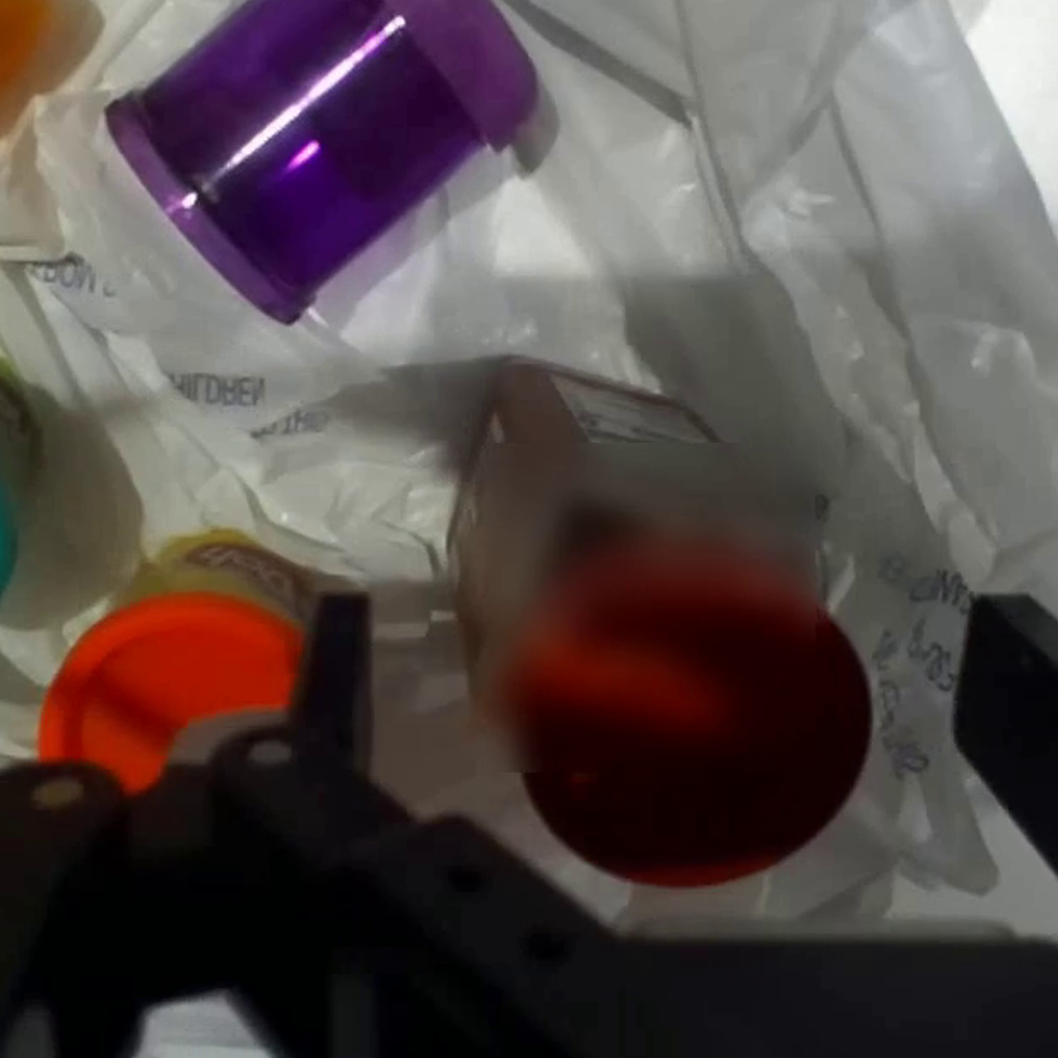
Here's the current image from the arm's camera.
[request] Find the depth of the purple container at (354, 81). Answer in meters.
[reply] 0.191 meters
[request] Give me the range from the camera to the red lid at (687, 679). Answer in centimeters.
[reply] 15.0 centimeters
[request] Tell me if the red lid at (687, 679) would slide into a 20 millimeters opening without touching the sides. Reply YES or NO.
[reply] NO
